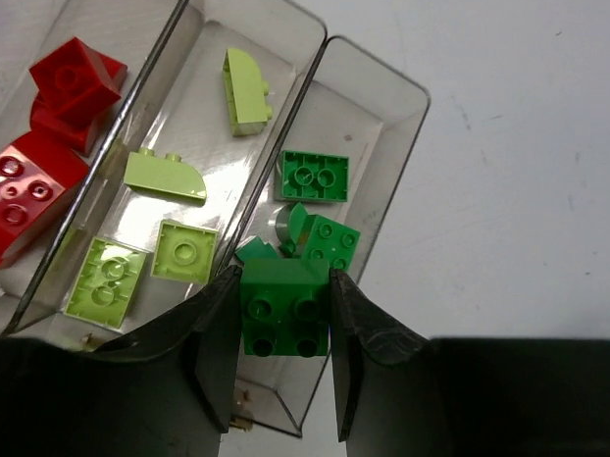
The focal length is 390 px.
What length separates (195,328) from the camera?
8.6cm

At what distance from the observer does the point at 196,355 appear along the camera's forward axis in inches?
3.09

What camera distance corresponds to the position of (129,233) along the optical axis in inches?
9.83

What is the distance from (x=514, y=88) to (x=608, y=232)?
16.9 centimetres

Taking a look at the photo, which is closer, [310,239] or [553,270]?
[310,239]

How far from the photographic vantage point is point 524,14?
0.35 metres

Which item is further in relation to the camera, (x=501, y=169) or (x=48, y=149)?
(x=501, y=169)

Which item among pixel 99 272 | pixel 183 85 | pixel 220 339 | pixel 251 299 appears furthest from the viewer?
pixel 183 85

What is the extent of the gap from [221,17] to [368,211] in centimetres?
16.7

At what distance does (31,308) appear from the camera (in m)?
0.19

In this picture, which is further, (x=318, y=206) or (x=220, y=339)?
(x=318, y=206)

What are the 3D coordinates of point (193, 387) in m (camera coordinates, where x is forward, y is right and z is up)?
(0.078, -0.023, -0.033)

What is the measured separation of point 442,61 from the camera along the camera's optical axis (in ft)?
1.06

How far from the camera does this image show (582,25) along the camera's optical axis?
0.37 metres

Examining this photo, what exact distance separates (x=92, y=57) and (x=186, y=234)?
0.354 ft

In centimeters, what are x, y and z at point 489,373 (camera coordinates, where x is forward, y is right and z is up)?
(3.2, 1.6, -1.2)

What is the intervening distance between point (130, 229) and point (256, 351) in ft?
0.51

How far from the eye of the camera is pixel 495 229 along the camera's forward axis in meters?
0.33

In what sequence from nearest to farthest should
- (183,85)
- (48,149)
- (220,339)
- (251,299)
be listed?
(220,339)
(251,299)
(48,149)
(183,85)

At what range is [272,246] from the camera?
26.2 centimetres

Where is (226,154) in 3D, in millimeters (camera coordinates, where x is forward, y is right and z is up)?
(270, -55, 52)

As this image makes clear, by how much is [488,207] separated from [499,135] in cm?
6.5

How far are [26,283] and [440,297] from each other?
0.30 meters
